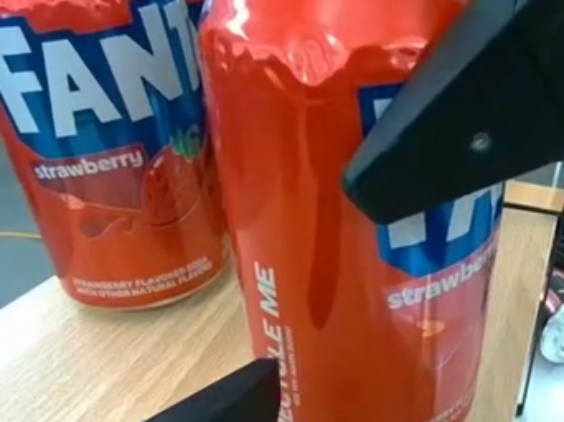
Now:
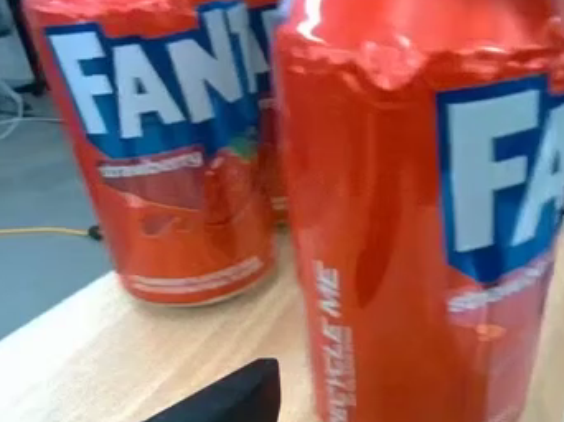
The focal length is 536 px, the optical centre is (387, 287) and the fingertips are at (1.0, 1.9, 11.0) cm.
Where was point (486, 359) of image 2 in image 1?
[430, 355]
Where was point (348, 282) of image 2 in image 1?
[285, 281]
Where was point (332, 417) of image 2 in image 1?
[279, 418]
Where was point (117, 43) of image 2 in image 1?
[46, 38]
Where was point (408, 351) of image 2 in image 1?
[350, 350]
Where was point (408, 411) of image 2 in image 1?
[353, 409]
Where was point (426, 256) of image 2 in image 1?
[362, 253]
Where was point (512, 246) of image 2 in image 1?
[447, 241]
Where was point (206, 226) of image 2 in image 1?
[151, 227]
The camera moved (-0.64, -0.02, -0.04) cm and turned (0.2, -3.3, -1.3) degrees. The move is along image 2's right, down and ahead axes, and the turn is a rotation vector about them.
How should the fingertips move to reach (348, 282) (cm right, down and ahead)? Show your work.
Match in image 1: (285, 281)
Lens distortion: small
Corrected for the turn = (285, 281) rotated by (-0.2, 3.3, 1.3) degrees = (317, 281)
Parallax in x = 317 - 348 = -31 px
Pixels from centre = 317 - 387 = -70 px
Depth = (focal length * move right - pixels from centre * move ahead) / parallax = (536 * (-0.64) - (-70) * (-0.04)) / (-31) = (-343.04 - 2.8) / (-31) = -345.84 / (-31) = 11.2 cm
Right of the camera = (x - centre x) * depth / focal length = (348 - 387) * 11.2 / 536 = -0.8 cm
Down from the camera = (y - centre y) * depth / focal length = (282 - 287) * 11.2 / 536 = -0.1 cm
Offset = (right, down, depth) - fingertips = (-0.8, -0.1, 11.2) - (1.0, 1.9, 11.0) = (-1.8, -2.0, 0.2) cm
Between the fingers? no
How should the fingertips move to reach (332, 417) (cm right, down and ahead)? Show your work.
Match in image 1: (279, 418)
Lens distortion: small
Corrected for the turn = (279, 418) rotated by (-0.2, 3.3, 1.3) degrees = (308, 417)
Parallax in x = 308 - 332 = -24 px
Pixels from centre = 308 - 387 = -79 px
Depth = (focal length * move right - pixels from centre * move ahead) / parallax = (536 * (-0.64) - (-79) * (-0.04)) / (-24) = (-343.04 - 3.16) / (-24) = -346.2 / (-24) = 14.4 cm
Right of the camera = (x - centre x) * depth / focal length = (332 - 387) * 14.4 / 536 = -1.5 cm
Down from the camera = (y - centre y) * depth / focal length = (417 - 287) * 14.4 / 536 = 3.5 cm
Offset = (right, down, depth) - fingertips = (-1.5, 3.5, 14.4) - (1.0, 1.9, 11.0) = (-2.5, 1.6, 3.4) cm
Between the fingers? no
